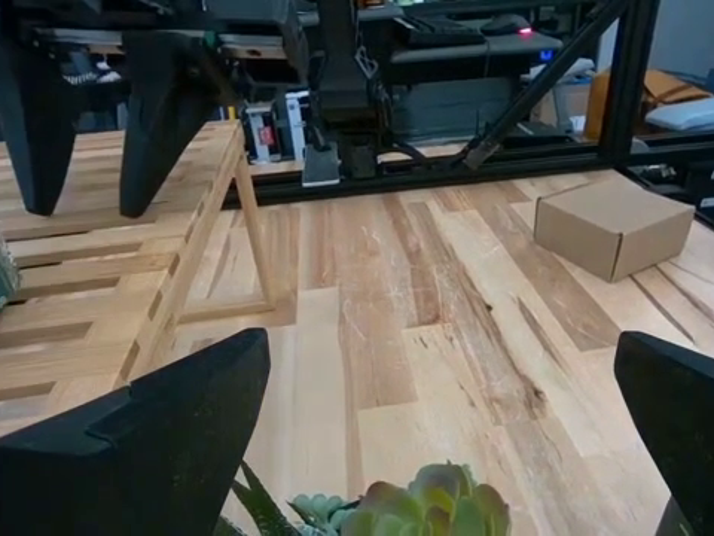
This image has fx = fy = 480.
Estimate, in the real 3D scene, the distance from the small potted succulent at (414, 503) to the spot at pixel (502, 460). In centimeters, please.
The distance is about 12.4 cm.
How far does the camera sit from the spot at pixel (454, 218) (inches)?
Maybe 23.5 in.
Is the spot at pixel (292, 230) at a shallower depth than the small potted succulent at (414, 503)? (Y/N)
N
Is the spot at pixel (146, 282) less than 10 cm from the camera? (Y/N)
N
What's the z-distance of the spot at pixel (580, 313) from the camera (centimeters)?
It's about 41.0 cm away.
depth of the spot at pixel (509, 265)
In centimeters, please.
The spot at pixel (509, 265) sits about 48.8 cm away.
